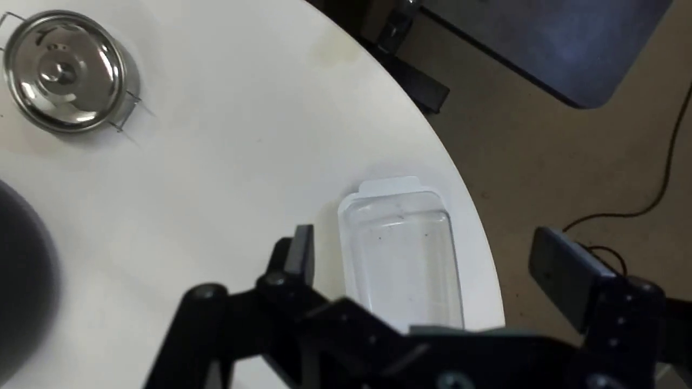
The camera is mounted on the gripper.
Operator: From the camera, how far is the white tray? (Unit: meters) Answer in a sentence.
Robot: The distance from the camera to the white tray is 0.393 meters.
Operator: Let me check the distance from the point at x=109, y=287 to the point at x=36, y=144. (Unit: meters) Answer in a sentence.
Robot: The distance from the point at x=109, y=287 to the point at x=36, y=144 is 0.152 meters.
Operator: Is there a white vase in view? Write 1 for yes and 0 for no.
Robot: 0
